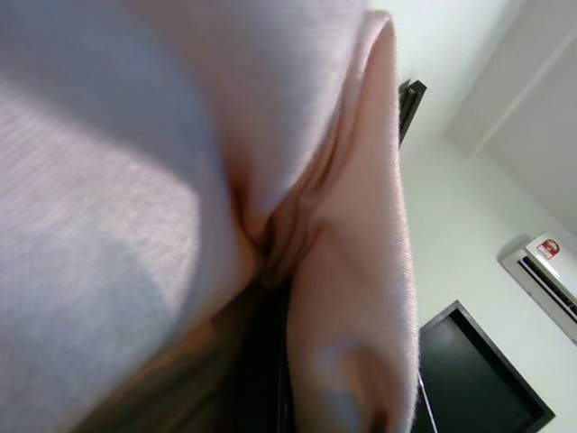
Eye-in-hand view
So how far is the pink cloth near 343,271 from the spot at pixel 222,419?
(A) 6.4 centimeters
(B) 3.8 centimeters
(C) 18.6 centimeters
(D) 11.0 centimeters
=> B
Can you tell how far the spot at pixel 193,360 is from the camera?
(A) 7.4 centimeters
(B) 10.4 centimeters
(C) 5.2 centimeters
=> A
How far are the spot at pixel 49,49 and the spot at pixel 193,360 from each other?
(A) 11.8 centimeters
(B) 1.9 centimeters
(C) 6.5 centimeters
(D) 3.5 centimeters
=> C
